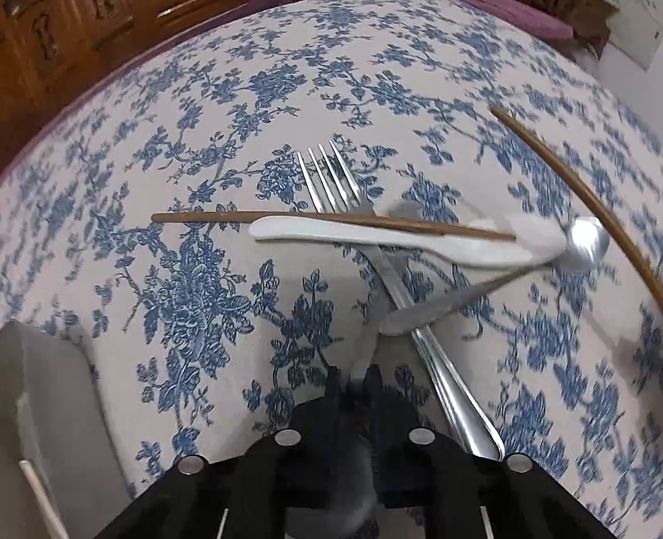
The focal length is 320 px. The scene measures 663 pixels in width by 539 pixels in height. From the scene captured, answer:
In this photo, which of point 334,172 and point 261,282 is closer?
point 261,282

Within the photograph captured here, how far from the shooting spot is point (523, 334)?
0.410ft

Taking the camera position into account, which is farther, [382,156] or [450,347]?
[382,156]

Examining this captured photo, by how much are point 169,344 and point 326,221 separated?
10.2 centimetres

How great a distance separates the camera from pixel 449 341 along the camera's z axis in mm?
128

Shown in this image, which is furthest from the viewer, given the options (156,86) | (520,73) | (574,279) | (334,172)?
(156,86)

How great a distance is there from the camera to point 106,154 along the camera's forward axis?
235 millimetres

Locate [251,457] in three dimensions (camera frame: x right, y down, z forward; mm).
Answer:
(-22, 47, 69)

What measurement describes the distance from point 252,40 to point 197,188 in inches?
9.83

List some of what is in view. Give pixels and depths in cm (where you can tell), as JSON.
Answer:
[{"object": "brown chopstick", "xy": [277, 216], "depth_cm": 16.4}, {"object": "steel spoon", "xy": [339, 508]}, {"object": "fork", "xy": [328, 180], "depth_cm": 17.6}, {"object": "white plastic spoon", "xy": [380, 239], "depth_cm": 15.1}, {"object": "white utensil holder", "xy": [20, 411]}]

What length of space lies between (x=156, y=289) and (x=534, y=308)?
199 mm

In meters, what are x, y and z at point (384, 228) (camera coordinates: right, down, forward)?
(0.026, -0.021, 0.155)

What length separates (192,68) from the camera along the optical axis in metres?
0.29

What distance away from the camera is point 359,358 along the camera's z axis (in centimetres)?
13.0

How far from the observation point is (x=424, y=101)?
0.669 feet

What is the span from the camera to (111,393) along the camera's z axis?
13.4 cm

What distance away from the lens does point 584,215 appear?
0.15m

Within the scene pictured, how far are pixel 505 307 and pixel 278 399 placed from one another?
112mm
